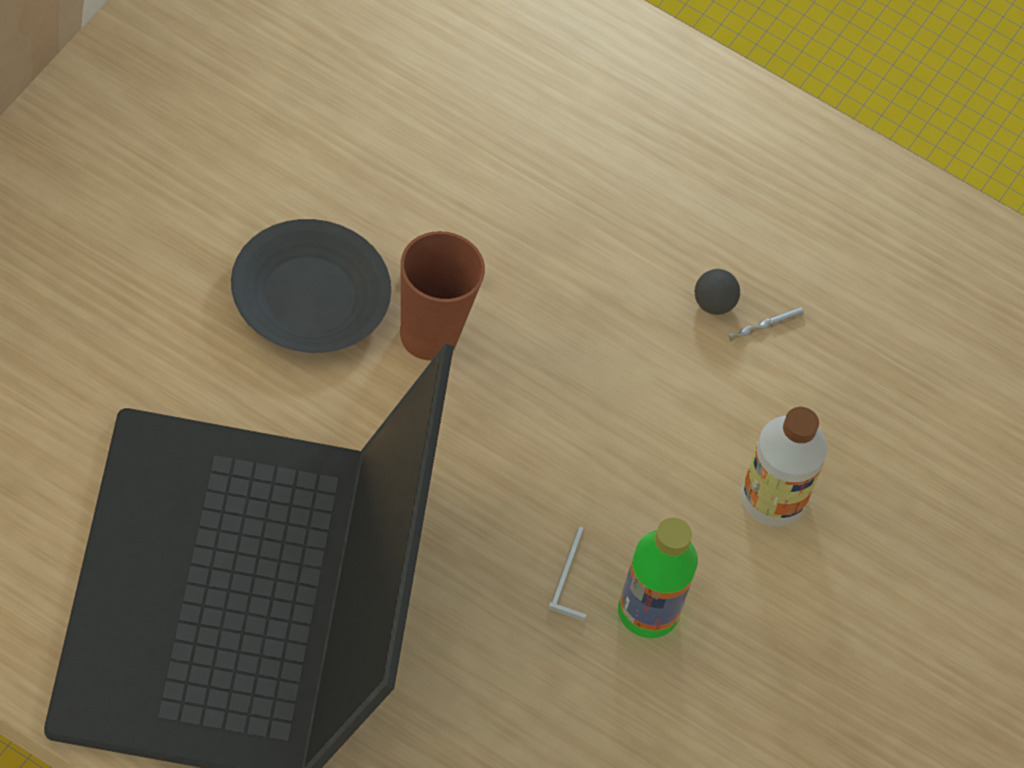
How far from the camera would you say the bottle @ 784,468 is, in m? Roughly 3.12 meters from the viewpoint.
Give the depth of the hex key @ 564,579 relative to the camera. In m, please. 3.13 meters from the camera.
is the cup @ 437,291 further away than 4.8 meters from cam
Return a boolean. false
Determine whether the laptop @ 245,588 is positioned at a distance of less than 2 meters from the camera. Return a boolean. false
